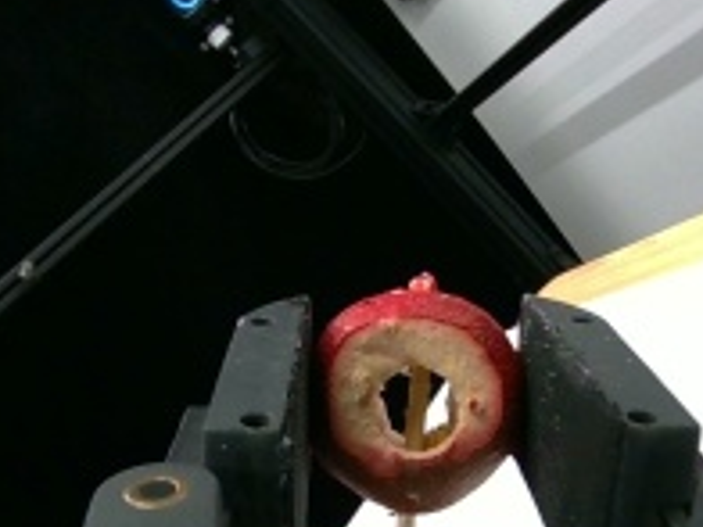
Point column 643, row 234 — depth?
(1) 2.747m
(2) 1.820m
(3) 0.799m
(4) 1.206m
(2) 1.820m
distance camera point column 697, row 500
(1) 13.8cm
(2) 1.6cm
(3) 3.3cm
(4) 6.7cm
(4) 6.7cm
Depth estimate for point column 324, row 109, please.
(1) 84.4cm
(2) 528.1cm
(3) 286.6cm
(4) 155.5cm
(4) 155.5cm
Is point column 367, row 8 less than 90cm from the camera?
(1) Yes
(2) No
(2) No
